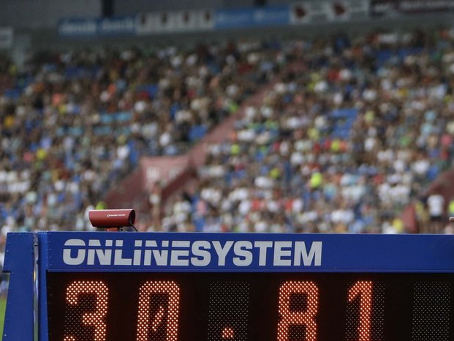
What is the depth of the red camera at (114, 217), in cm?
1174.2
